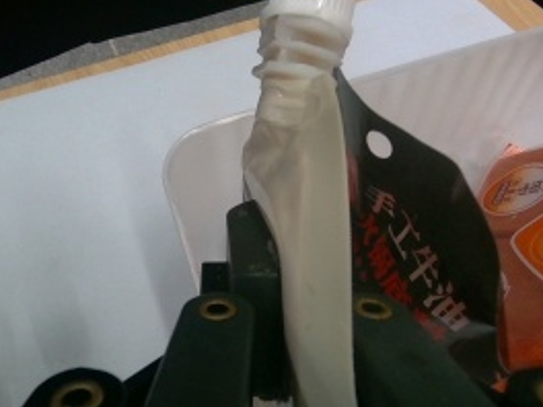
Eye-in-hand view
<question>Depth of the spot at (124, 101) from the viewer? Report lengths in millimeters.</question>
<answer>327 millimeters.</answer>
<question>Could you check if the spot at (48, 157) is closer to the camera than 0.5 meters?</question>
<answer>Yep.</answer>
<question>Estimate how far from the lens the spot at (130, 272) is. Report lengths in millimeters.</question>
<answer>251 millimeters.</answer>
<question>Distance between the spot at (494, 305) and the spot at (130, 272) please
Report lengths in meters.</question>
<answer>0.207 meters.</answer>
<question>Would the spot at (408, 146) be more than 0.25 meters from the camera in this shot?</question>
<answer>Nope.</answer>
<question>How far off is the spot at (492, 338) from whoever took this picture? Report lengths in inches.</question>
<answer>3.3 inches.</answer>
